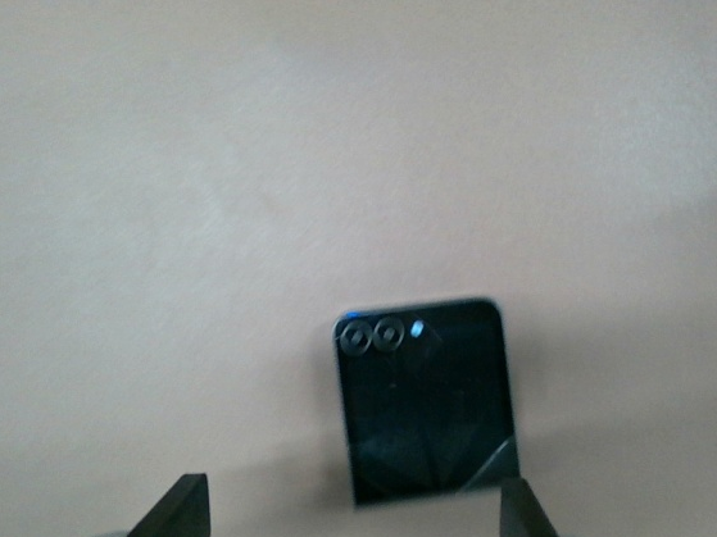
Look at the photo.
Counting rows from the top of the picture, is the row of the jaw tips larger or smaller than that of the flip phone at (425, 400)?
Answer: larger
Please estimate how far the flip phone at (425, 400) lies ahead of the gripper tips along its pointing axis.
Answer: 57 mm
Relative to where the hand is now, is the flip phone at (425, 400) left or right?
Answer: right
